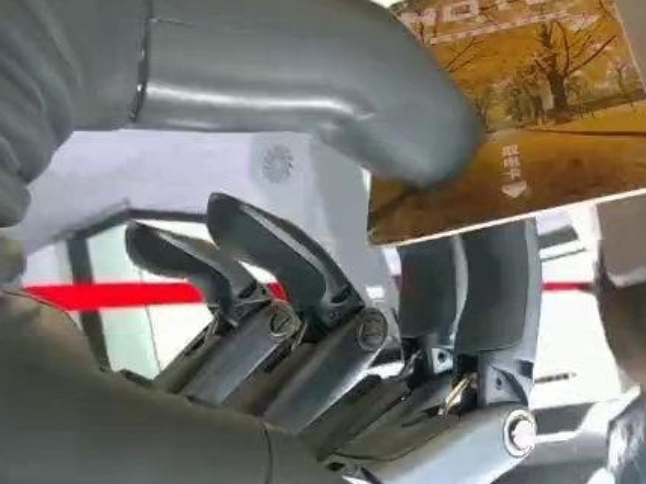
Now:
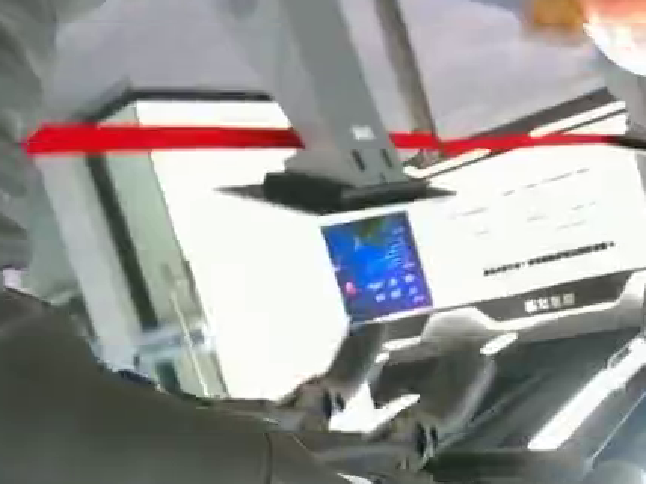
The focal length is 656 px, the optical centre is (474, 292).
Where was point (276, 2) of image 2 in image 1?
[309, 173]
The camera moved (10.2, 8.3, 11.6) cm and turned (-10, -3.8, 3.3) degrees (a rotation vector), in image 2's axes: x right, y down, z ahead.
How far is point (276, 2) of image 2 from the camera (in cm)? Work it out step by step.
In image 1: (309, 173)
Lens distortion: small
Corrected for the turn = (309, 173) rotated by (10, 3.8, -3.3) degrees = (338, 61)
Parallax in x = 338 − 276 = 62 px
Pixels from centre = 338 − 474 = -136 px
Depth = (focal length × move right − pixels from centre × move ahead) ÷ parallax = (656 × 10.2 − (-136) × 11.6) ÷ 62 = (6691.2 − (-1577.6)) ÷ 62 = 8268.8 ÷ 62 = 133.4 cm
